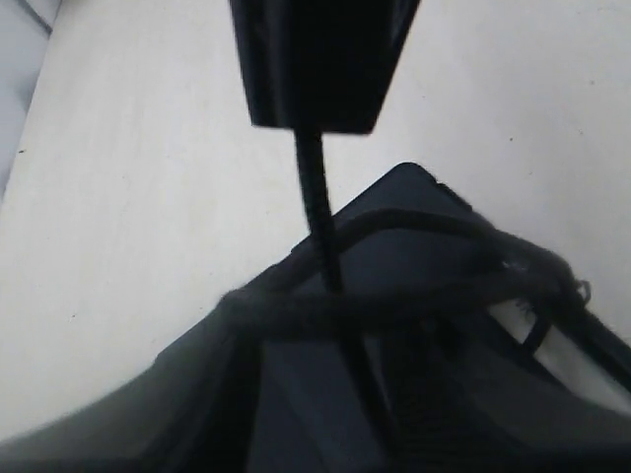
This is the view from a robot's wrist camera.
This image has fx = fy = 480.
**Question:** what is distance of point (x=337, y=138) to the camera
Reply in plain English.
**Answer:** Point (x=337, y=138) has a depth from the camera of 43.6 centimetres.

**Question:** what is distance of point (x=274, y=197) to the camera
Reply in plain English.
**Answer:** Point (x=274, y=197) has a depth from the camera of 42.7 centimetres.

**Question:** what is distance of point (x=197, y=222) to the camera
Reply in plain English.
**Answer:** Point (x=197, y=222) has a depth from the camera of 44.5 centimetres.

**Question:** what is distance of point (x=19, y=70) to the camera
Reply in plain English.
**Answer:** Point (x=19, y=70) has a depth from the camera of 67.6 centimetres.

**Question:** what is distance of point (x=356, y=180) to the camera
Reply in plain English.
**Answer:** Point (x=356, y=180) has a depth from the camera of 40.2 centimetres.

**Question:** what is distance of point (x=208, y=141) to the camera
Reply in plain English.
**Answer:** Point (x=208, y=141) has a depth from the camera of 50.1 centimetres.

